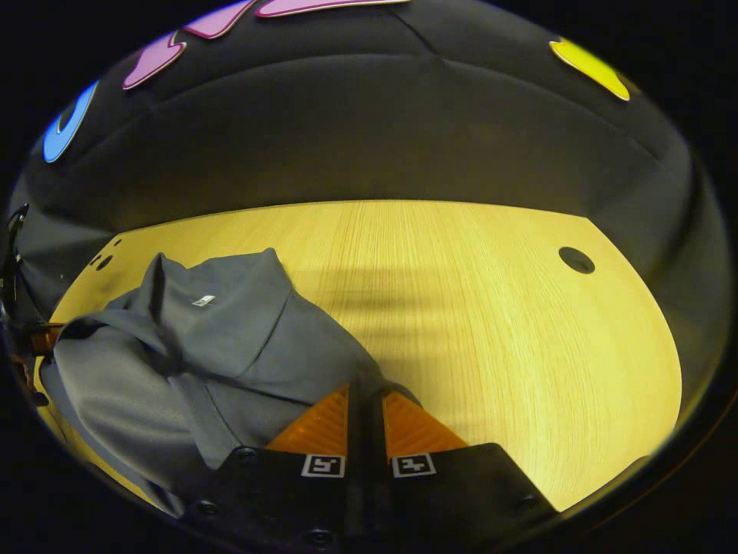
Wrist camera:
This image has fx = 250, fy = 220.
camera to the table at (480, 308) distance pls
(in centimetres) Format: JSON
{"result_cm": 18.6}
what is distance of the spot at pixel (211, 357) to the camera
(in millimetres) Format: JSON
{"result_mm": 159}
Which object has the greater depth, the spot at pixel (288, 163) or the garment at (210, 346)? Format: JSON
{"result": "spot at pixel (288, 163)"}
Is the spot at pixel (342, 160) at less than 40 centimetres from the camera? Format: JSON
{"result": true}
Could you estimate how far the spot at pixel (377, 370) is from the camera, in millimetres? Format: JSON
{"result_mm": 152}
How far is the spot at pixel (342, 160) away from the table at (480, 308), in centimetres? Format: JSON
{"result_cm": 23.8}
